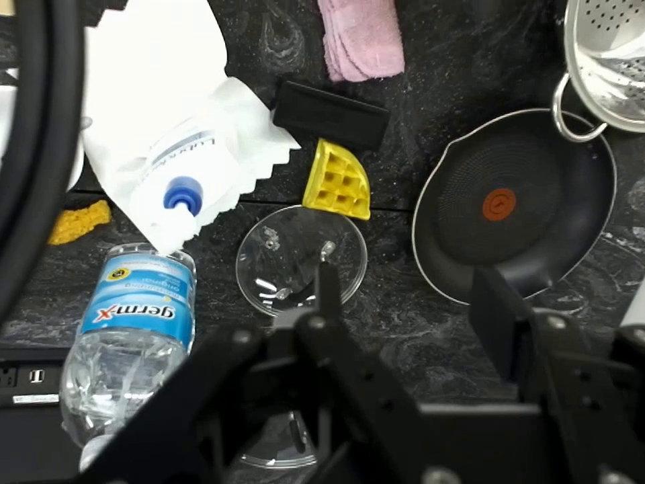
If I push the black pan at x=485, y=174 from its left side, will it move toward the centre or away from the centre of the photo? away from the centre
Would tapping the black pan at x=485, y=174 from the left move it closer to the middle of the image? no
